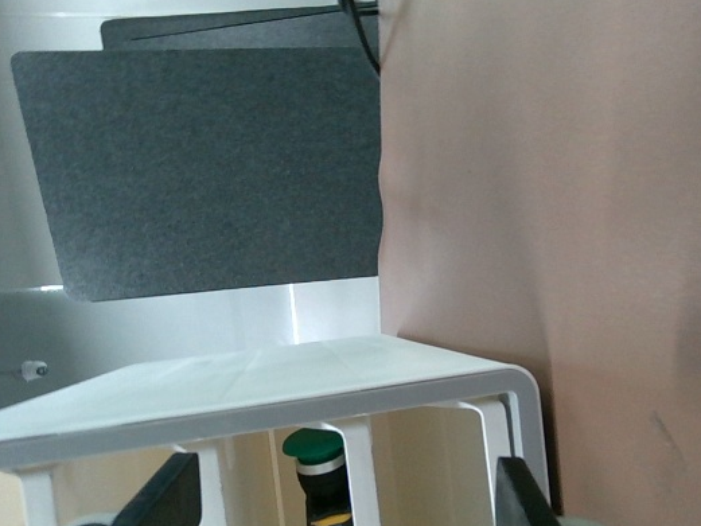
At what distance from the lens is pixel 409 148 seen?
0.47m

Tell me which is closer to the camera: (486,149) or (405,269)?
(486,149)

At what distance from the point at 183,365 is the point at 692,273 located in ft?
1.33

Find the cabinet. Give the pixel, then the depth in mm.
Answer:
[281,390], 243 mm

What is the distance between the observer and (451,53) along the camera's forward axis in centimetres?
34.4

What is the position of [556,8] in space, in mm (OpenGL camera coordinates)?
(84, 104, -212)

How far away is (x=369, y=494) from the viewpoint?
23.0 centimetres

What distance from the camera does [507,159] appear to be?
0.27 m

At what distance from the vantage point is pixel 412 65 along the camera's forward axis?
448 millimetres

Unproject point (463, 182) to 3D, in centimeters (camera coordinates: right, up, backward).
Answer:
(7.4, 5.2, -33.9)

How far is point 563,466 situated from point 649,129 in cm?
15.3

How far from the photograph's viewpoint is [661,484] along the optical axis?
164mm

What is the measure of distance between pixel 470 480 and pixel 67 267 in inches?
108.25

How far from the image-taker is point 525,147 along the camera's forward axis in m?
0.25

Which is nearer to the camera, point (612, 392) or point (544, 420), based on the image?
point (612, 392)

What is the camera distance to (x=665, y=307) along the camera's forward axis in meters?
0.16

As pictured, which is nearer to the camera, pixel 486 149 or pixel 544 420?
pixel 544 420

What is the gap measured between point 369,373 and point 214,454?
0.08 metres

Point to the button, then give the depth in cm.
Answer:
[314, 452], 27.0 cm
